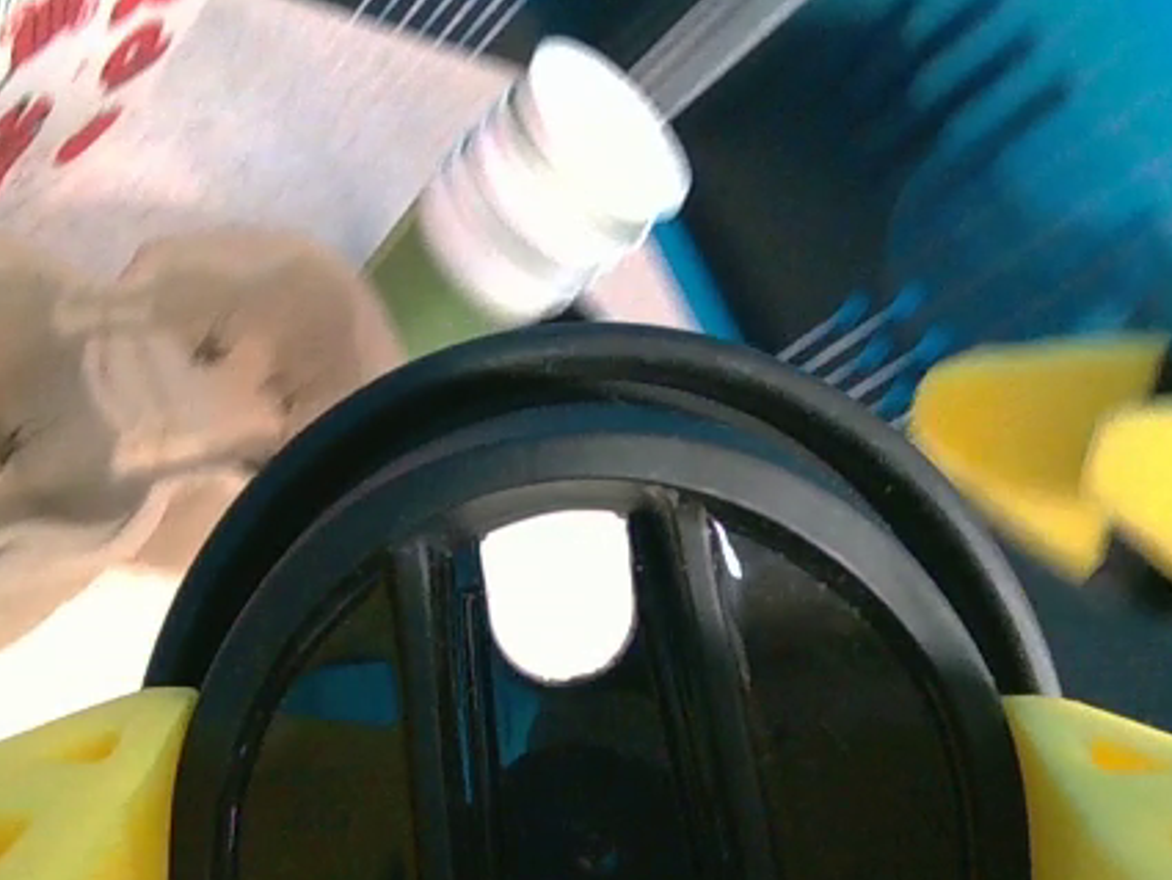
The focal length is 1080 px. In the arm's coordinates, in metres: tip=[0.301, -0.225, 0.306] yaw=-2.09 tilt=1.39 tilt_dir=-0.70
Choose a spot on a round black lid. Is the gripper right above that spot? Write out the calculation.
Round black lid: at (586, 754)
Spot straight below the gripper: (599, 759)
Error right in the picture ~ -0.004 m
Error up in the picture ~ -0.002 m
Picture right, in the arm's axes = (cos(yaw), sin(yaw)) = (cos(-2.09), sin(-2.09)) = (-0.496, -0.868)
Picture up, in the arm's axes = (-sin(yaw), cos(yaw)) = (0.868, -0.496)
Move = error right * picture right + error up * picture up = -0.004 * (-0.496, -0.868) + (-0.002) * (0.868, -0.496) = (0.000, 0.004) m
Goal = tip + move = (0.301, -0.225) + (0.000, 0.004) = (0.301, -0.221) m
Distance to move = sqrt(0.000**2 + 0.004**2) = 0.004 m
Lined up (within 0.02 m)? 0.004 < 0.02, so yes
